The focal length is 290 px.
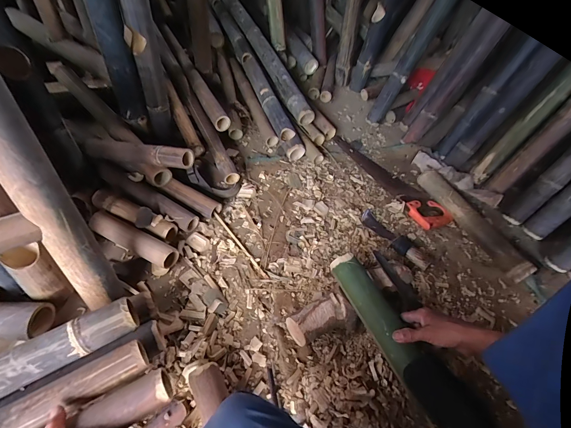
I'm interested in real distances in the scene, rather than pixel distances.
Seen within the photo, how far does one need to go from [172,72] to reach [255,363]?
1060 millimetres

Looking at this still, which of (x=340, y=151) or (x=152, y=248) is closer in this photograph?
(x=152, y=248)

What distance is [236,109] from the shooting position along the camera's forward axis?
1.092 meters

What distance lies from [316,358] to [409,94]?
112.9 cm

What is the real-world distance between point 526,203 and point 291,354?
0.830 metres

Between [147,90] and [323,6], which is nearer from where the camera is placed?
[147,90]

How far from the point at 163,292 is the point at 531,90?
45.65 inches

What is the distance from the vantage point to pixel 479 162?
100.2 centimetres

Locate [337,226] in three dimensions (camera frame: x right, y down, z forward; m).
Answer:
(0.154, 0.037, 0.846)

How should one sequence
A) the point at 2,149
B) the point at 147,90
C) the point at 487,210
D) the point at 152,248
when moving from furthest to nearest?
1. the point at 487,210
2. the point at 147,90
3. the point at 152,248
4. the point at 2,149

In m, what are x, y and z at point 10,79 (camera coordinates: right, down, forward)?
(-0.598, -0.294, 0.624)

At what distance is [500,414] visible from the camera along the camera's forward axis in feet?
1.868

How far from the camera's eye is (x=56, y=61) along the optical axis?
1115 millimetres

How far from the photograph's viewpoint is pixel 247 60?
1253 mm

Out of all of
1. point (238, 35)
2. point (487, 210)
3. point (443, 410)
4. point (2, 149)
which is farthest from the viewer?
point (238, 35)

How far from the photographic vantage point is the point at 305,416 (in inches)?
21.56

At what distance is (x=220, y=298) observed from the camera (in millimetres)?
673

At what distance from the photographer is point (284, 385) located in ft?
1.906

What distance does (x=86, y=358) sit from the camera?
495mm

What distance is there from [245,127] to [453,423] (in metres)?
1.021

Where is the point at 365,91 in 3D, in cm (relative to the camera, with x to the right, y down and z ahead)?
(35.3, -54.2, 126.5)

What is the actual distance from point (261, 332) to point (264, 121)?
75.2 centimetres

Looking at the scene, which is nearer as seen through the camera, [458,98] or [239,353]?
[239,353]
